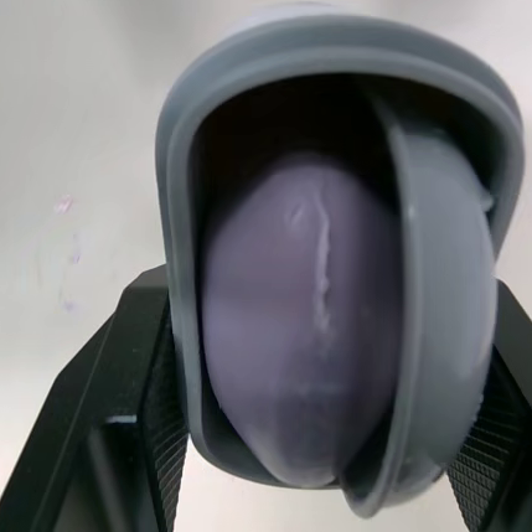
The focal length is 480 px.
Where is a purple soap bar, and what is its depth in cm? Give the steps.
Pixel: (303, 284)
Opposite edges: (293, 485), (309, 157)
Size in pixels = sqrt((309 - 293)^2 + (485 - 157)^2) = 328 px
Actual size ≈ 4.2 cm
Depth = focal length * actual size / size in pixels = 480 * 4.2 / 328 = 6.1 cm
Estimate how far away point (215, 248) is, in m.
0.061
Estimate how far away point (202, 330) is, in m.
0.065
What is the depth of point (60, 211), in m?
0.154
